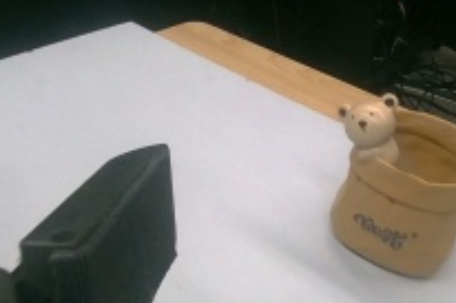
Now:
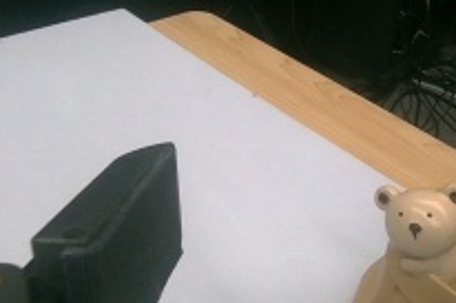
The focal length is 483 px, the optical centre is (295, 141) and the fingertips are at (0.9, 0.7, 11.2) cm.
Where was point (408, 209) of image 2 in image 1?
[358, 114]
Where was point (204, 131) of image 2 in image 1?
[209, 108]
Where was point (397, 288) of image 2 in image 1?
[358, 176]
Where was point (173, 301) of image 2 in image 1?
[193, 219]
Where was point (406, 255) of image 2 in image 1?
[360, 147]
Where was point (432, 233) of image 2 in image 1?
[374, 126]
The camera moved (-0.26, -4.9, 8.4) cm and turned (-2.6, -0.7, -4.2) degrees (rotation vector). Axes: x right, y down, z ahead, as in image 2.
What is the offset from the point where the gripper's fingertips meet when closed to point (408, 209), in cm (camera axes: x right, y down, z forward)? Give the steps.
Same point in image 1: (358, 114)
Lens distortion: small
With the camera's turn undone = (358, 114) rotated by (2.6, 0.7, 4.2) degrees = (367, 97)
Shift in y = 97 - 209 = -112 px
Pixels from centre = 97 - 141 = -44 px
Depth = (focal length · move down - pixels from centre · move ahead) / shift = (483 · (-4.9) - (-44) · 8.4) / (-112) = (-2366.7 - (-369.6)) / (-112) = -1997.1 / (-112) = 17.8 cm
Right of the camera = (x - centre x) · depth / focal length = (408 - 295) · 17.8 / 483 = 4.2 cm
Down from the camera = (y - centre y) · depth / focal length = (209 - 141) · 17.8 / 483 = 2.5 cm
From the fingertips = (right, down, depth) - fingertips = (4.2, 2.5, 17.8) - (0.9, 0.7, 11.2) = (3.3, 1.8, 6.6) cm
Between the fingers? no
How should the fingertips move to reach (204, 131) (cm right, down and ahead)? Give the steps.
Same point in image 1: (209, 108)
Lens distortion: small
With the camera's turn undone = (209, 108) rotated by (2.6, 0.7, 4.2) degrees = (218, 80)
Shift in y = 80 - 131 = -51 px
Pixels from centre = 80 - 141 = -61 px
Depth = (focal length · move down - pixels from centre · move ahead) / shift = (483 · (-4.9) - (-61) · 8.4) / (-51) = (-2366.7 - (-512.4)) / (-51) = -1854.3 / (-51) = 36.4 cm
Right of the camera = (x - centre x) · depth / focal length = (204 - 295) · 36.4 / 483 = -6.9 cm
Down from the camera = (y - centre y) · depth / focal length = (131 - 141) · 36.4 / 483 = -0.8 cm
From the fingertips = (right, down, depth) - fingertips = (-6.9, -0.8, 36.4) - (0.9, 0.7, 11.2) = (-7.8, -1.5, 25.2) cm
Between the fingers? no
